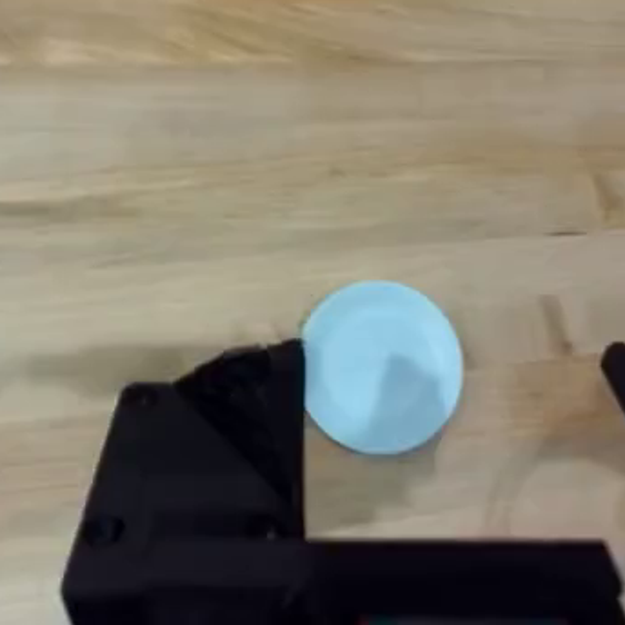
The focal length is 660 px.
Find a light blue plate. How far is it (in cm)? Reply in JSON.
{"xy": [380, 344], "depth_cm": 44.5}
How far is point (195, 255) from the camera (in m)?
0.43
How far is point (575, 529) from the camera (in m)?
0.46
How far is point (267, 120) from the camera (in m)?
0.46
